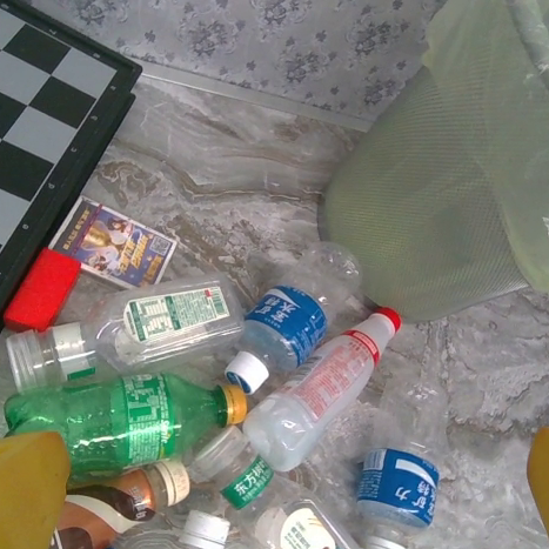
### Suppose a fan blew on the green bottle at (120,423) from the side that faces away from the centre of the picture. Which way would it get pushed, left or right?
right

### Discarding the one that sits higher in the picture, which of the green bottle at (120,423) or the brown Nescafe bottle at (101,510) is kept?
the brown Nescafe bottle

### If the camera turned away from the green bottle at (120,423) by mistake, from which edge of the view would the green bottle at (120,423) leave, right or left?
left

